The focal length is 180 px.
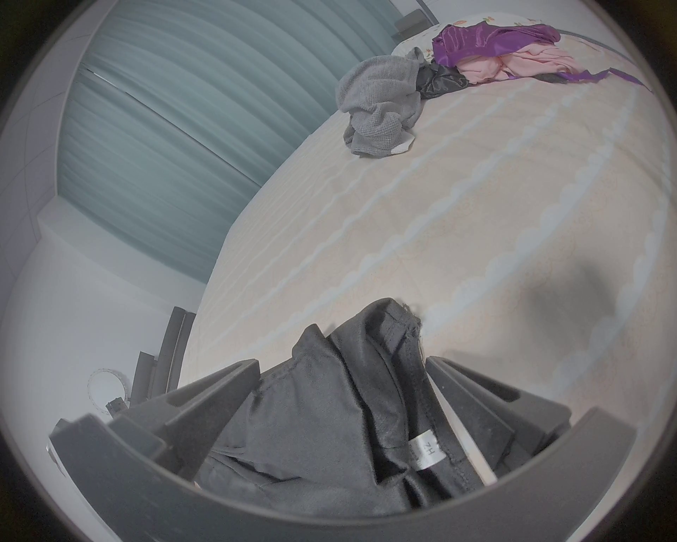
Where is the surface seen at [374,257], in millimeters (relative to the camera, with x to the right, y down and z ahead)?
(35, -12, 172)

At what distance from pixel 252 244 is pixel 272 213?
110mm

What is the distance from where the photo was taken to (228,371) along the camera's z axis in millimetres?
69

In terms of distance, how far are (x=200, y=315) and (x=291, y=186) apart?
70.5 centimetres

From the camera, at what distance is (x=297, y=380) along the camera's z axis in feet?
0.522

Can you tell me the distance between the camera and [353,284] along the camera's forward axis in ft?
0.575

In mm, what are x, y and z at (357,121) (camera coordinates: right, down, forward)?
(29, -227, 231)

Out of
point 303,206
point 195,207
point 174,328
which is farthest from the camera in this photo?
point 174,328

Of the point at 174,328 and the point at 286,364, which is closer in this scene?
the point at 286,364

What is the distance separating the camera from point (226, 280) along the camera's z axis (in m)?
0.558

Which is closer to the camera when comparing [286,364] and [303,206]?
[286,364]

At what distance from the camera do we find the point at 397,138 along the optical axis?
20.9 centimetres

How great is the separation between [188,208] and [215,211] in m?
0.300

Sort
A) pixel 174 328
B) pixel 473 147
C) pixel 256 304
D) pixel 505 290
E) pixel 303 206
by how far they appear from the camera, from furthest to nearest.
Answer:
pixel 174 328
pixel 303 206
pixel 256 304
pixel 473 147
pixel 505 290

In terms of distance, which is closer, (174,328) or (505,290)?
(505,290)

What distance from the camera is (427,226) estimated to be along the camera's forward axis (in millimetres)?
147

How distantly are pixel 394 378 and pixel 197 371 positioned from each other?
61.5cm

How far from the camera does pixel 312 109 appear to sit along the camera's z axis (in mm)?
1014

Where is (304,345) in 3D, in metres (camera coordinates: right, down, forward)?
(-0.033, 0.072, 0.166)

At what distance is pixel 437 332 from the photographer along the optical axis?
10.8 centimetres

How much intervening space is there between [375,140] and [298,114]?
4.132 feet

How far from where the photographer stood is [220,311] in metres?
0.461

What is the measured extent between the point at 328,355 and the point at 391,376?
60 millimetres
